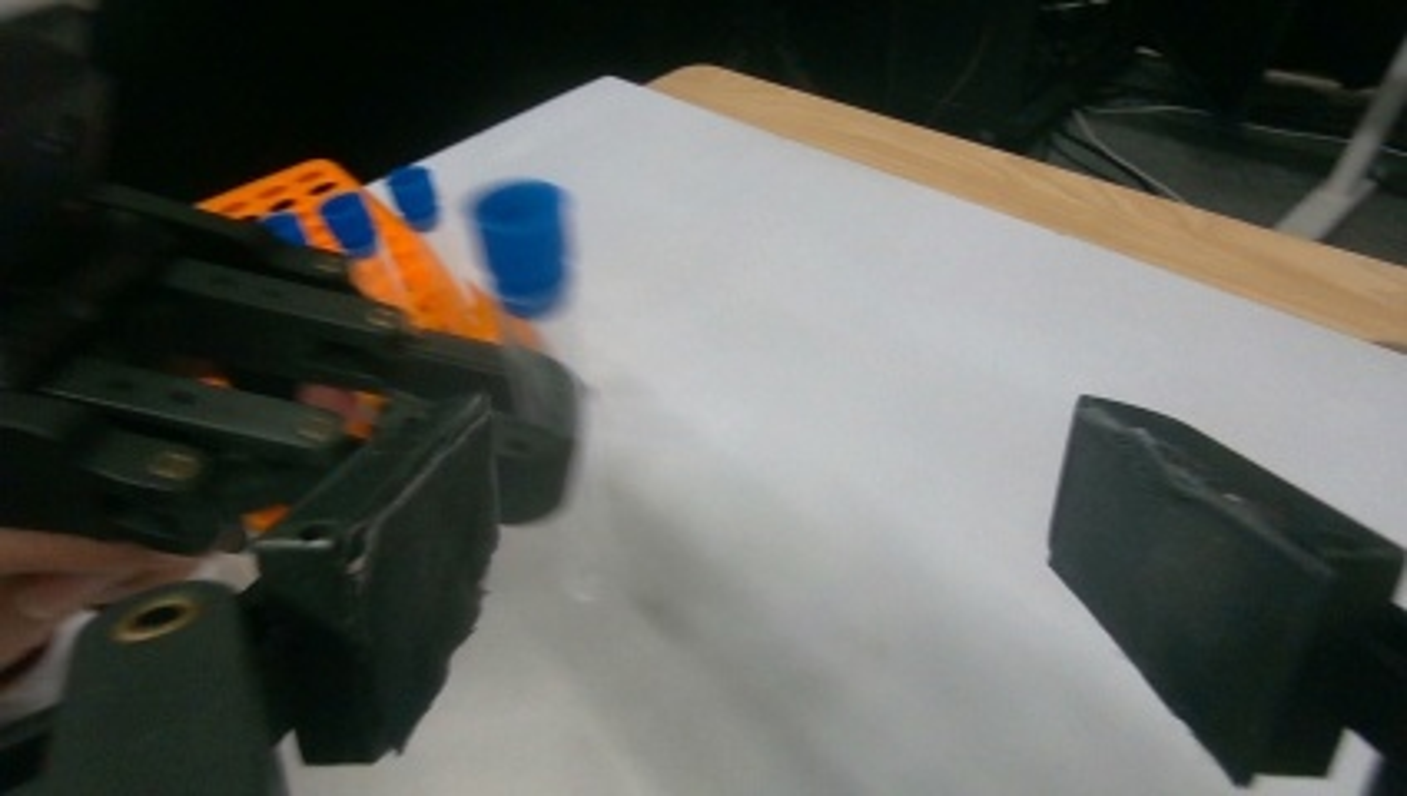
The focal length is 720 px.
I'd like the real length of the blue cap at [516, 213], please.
0.023 m
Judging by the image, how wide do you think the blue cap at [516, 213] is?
0.014 m
